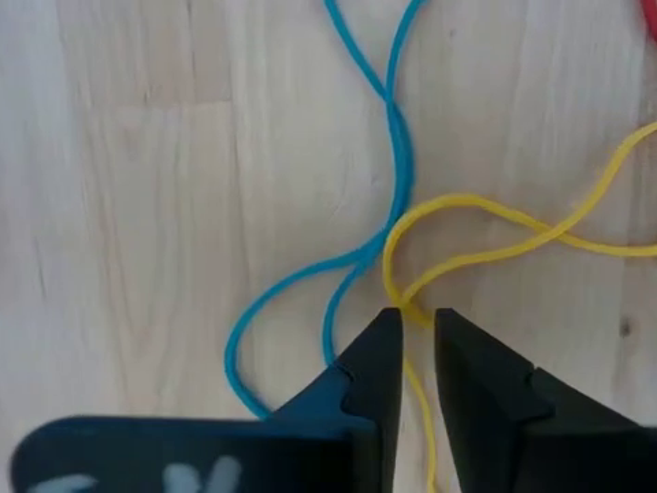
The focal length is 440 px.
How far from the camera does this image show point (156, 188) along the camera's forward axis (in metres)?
0.125

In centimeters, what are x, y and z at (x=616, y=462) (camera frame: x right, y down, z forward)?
(2.5, 1.9, 3.6)

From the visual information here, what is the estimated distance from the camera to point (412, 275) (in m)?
0.111

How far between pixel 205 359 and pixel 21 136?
0.270ft

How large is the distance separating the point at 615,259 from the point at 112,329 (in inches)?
5.46

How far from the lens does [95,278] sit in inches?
5.33

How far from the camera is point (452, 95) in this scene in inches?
3.97

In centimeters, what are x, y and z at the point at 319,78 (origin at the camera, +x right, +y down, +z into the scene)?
(-0.2, -4.1, 10.8)

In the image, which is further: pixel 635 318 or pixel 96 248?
pixel 96 248

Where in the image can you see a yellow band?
(564, 225)

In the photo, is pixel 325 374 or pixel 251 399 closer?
pixel 325 374

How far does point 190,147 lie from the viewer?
0.120 m

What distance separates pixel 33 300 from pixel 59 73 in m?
0.068

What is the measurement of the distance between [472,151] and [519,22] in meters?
0.029

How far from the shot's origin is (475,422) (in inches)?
2.82

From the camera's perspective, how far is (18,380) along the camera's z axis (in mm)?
150

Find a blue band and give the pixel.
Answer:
(403, 163)

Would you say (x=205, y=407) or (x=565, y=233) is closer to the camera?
(x=565, y=233)

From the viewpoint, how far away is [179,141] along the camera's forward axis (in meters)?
0.120
